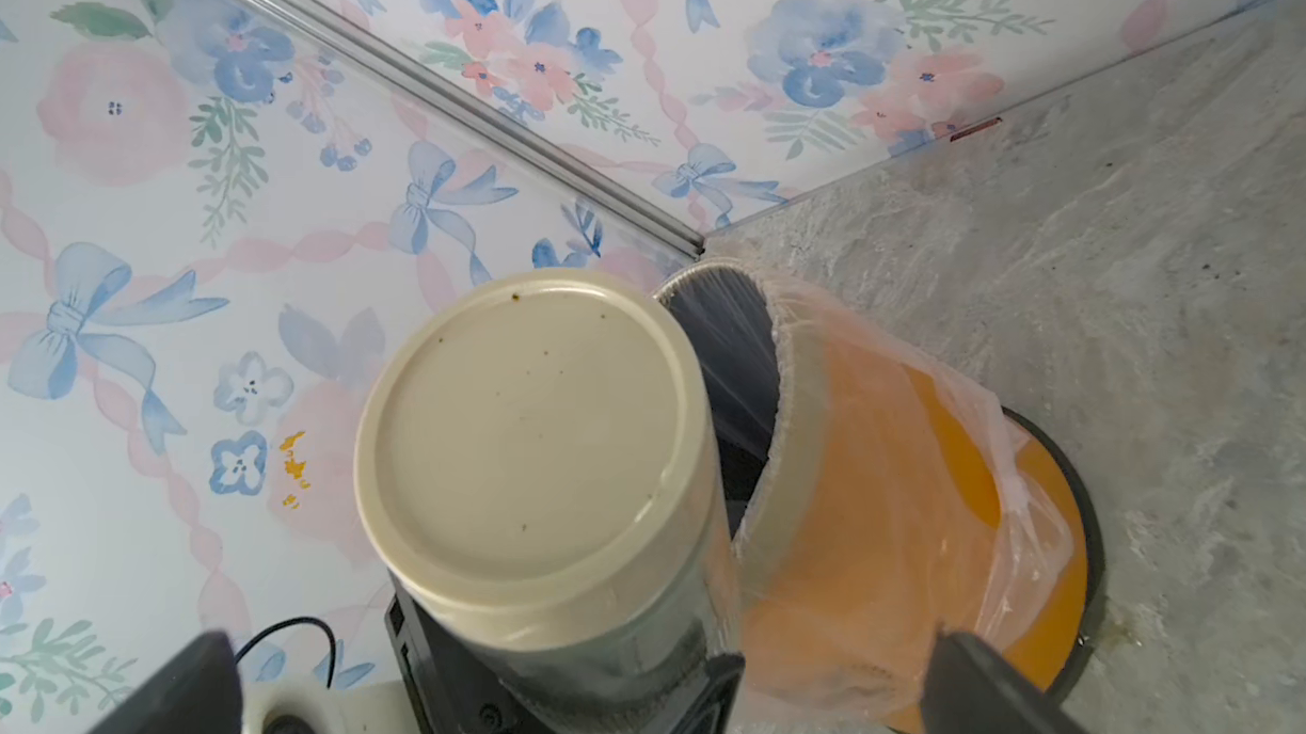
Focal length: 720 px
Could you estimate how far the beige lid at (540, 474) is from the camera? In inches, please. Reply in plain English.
5.9 inches from the camera.

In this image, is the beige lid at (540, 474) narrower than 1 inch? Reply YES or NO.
NO

